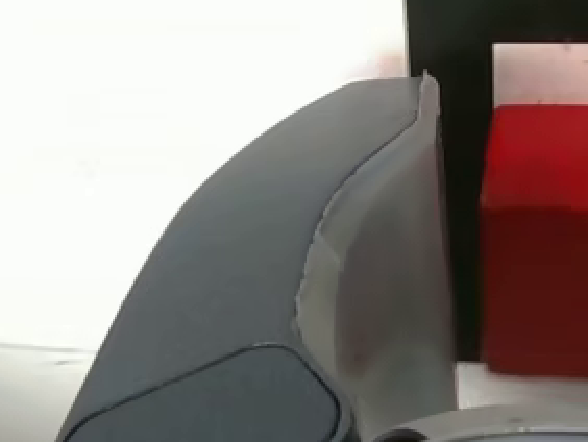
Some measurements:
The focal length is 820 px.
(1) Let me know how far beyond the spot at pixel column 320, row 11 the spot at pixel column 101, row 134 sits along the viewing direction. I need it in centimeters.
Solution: 3.2cm
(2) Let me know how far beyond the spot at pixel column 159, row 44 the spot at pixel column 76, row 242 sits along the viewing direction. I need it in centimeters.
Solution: 3.9cm
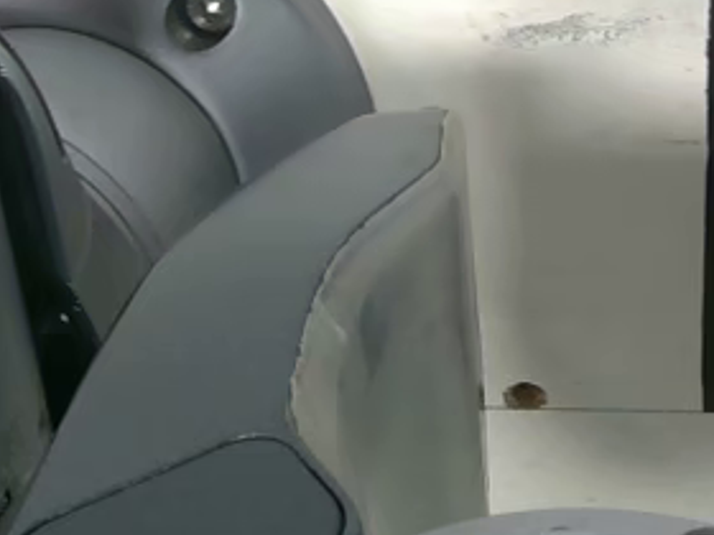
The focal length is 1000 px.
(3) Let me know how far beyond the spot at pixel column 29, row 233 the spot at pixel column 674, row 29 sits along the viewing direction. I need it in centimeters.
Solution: 5.2cm
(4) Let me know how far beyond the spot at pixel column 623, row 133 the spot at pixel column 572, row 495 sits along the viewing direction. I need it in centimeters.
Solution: 5.6cm
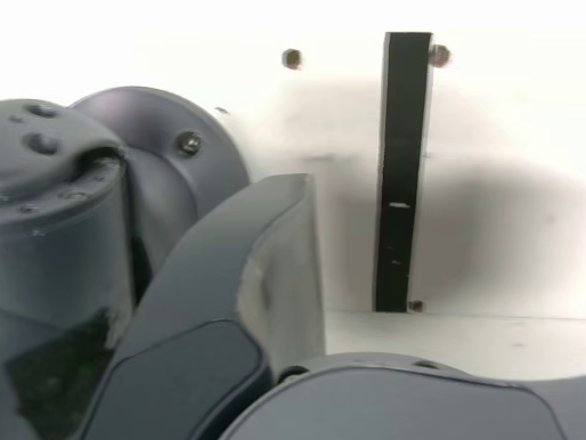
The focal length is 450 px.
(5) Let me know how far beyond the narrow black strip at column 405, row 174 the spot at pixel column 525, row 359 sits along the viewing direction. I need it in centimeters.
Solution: 4.5cm
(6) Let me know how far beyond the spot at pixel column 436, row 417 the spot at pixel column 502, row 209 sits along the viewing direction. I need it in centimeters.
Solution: 16.5cm
